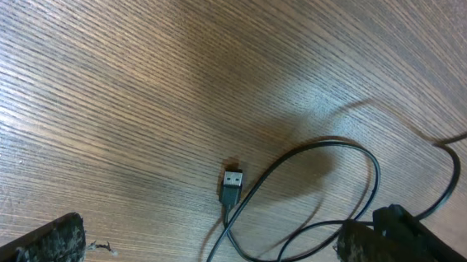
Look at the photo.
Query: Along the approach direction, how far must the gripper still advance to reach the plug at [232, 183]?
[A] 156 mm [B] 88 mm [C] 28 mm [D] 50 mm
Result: [B]
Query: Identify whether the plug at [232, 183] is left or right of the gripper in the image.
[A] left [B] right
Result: [B]
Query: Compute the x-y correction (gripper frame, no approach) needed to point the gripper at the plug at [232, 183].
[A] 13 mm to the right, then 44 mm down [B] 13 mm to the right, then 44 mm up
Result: [A]
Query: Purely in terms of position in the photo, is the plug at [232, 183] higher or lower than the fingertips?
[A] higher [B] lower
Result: [A]
